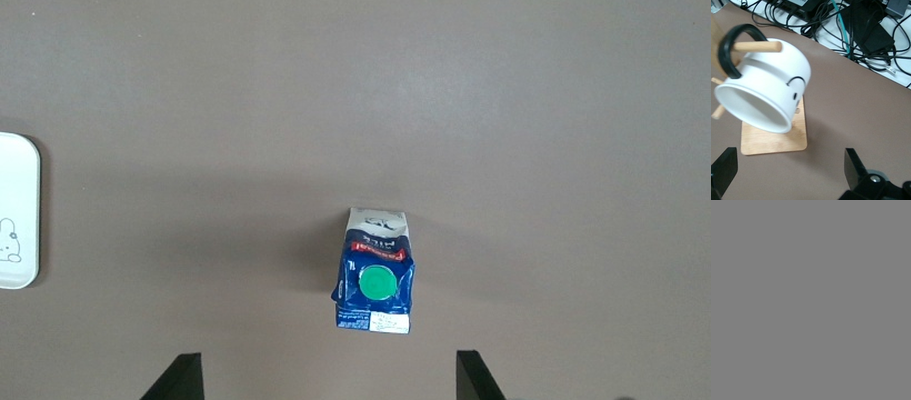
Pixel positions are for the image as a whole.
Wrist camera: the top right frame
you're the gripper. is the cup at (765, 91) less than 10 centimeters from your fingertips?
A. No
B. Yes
B.
